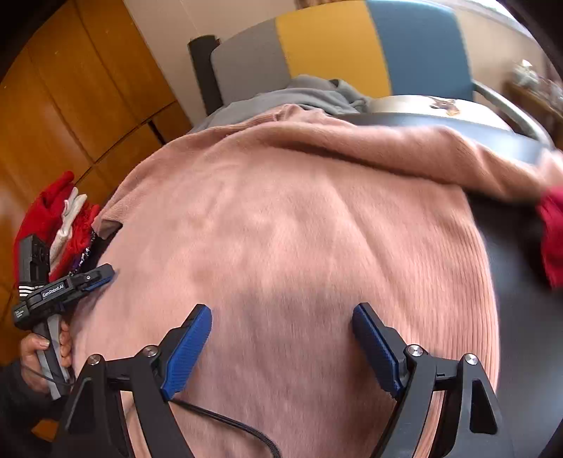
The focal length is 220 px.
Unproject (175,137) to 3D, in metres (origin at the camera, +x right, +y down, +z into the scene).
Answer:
(-0.695, -0.723, 1.180)

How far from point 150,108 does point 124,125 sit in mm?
228

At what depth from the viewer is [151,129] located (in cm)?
101.1

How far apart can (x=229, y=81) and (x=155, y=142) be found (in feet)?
1.969

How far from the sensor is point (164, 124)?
1.095m

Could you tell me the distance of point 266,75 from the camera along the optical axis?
71.2 cm

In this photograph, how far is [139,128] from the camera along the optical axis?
0.936 metres

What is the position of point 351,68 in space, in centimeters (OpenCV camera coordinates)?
(26.7, -66.8, 57.5)

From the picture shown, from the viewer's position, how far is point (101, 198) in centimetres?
79.9

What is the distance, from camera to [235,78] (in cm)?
76.3

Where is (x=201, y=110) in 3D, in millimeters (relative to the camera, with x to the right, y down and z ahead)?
(-536, -935, 1198)

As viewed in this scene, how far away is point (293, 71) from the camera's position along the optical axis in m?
0.662

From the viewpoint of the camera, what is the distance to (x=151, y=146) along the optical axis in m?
1.030

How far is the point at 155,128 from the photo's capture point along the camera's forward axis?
40.89 inches
